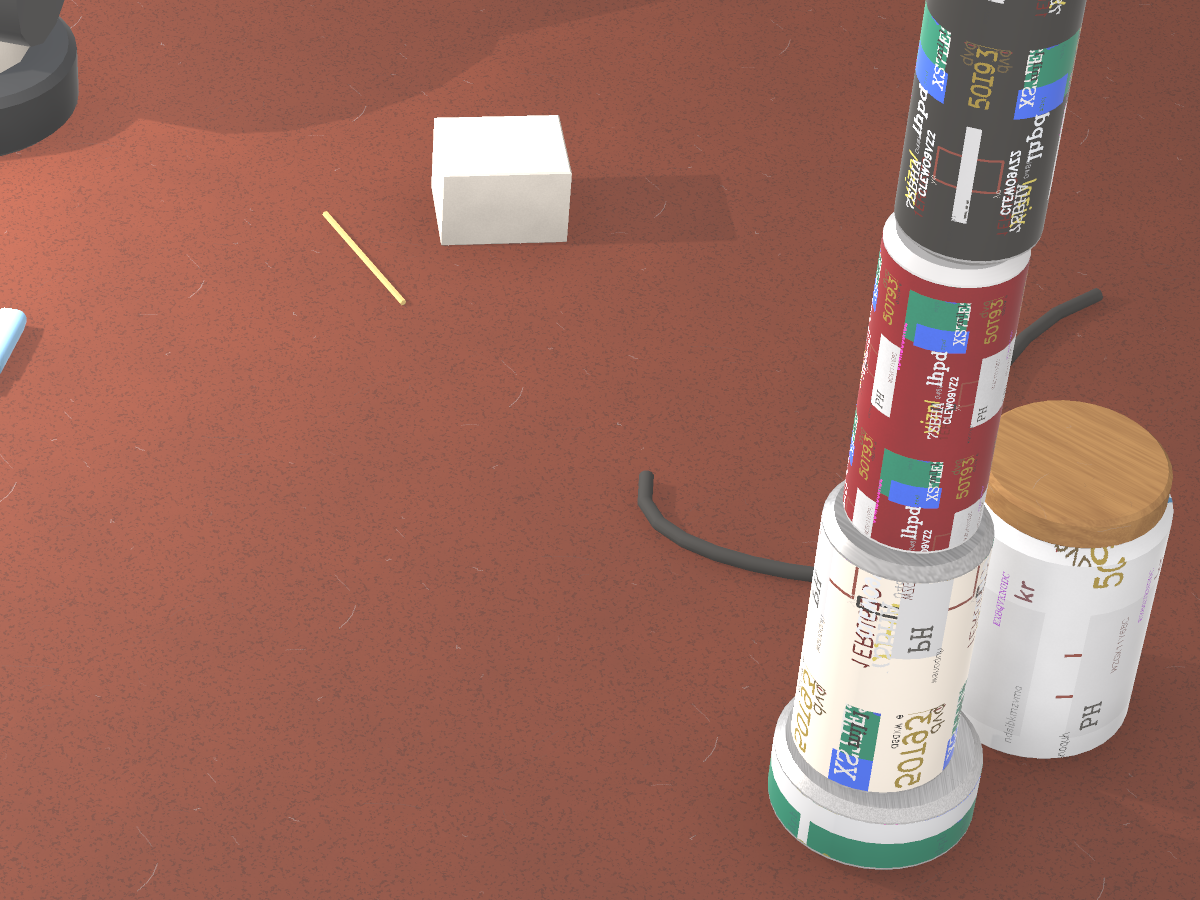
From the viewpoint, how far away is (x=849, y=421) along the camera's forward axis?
61.44 inches

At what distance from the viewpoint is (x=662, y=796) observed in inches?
53.83

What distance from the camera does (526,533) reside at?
4.873ft

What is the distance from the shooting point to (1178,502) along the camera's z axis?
153.2 cm

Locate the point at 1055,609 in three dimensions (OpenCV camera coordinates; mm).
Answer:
(182, 64, 1336)

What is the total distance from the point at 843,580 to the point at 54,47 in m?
0.619

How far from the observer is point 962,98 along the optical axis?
1124 millimetres

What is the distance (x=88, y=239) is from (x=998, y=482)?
520 millimetres

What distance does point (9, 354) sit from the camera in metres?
1.549

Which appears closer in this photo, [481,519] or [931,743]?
[931,743]

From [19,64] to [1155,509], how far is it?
659mm

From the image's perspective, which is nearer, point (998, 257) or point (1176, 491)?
point (998, 257)

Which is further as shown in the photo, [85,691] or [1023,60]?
[85,691]

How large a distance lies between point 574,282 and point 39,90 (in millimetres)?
287

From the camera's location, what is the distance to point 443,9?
180.6 cm

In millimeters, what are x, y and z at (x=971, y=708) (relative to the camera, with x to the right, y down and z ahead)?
(154, 107, 1388)

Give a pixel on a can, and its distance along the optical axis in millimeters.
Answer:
(930, 395), 1200 millimeters

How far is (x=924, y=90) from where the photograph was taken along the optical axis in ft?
3.731
